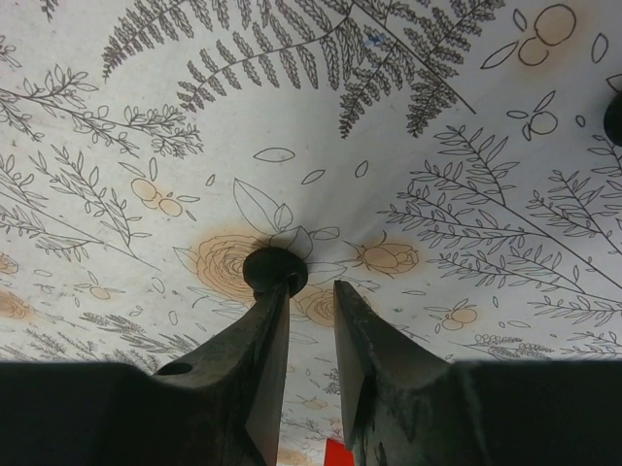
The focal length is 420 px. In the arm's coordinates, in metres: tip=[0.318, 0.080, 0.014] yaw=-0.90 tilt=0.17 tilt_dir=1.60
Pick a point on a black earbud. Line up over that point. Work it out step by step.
Black earbud: at (276, 269)
Where the gripper would land: (315, 265)
Offset right in the picture ~ -0.013 m
Offset up in the picture ~ 0.004 m
Picture right, in the arm's axes = (cos(yaw), sin(yaw)) = (cos(-0.90), sin(-0.90)) = (0.622, -0.783)
Picture up, in the arm's axes = (-sin(yaw), cos(yaw)) = (0.783, 0.622)
Move = offset right * picture right + offset up * picture up = -0.013 * (0.622, -0.783) + 0.004 * (0.783, 0.622) = (-0.005, 0.013) m
Target = tip + move = (0.318, 0.080) + (-0.005, 0.013) = (0.313, 0.093) m
Length of the move = sqrt((-0.005)**2 + 0.013**2) = 0.014 m
Lined up before moving (within 0.02 m)? 0.014 < 0.02, so yes
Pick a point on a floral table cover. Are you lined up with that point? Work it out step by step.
Floral table cover: at (481, 146)
Where the gripper would land: (315, 265)
Offset right in the picture ~ 0.046 m
Offset up in the picture ~ 0.055 m
Picture right, in the arm's axes = (cos(yaw), sin(yaw)) = (cos(-0.90), sin(-0.90)) = (0.622, -0.783)
Picture up, in the arm's axes = (-sin(yaw), cos(yaw)) = (0.783, 0.622)
Move = offset right * picture right + offset up * picture up = 0.046 * (0.622, -0.783) + 0.055 * (0.783, 0.622) = (0.072, -0.002) m
Target = tip + move = (0.318, 0.080) + (0.072, -0.002) = (0.390, 0.078) m
Length of the move = sqrt(0.072**2 + (-0.002)**2) = 0.072 m
Lined up (within 0.02 m)? 0.072 >= 0.02, so no
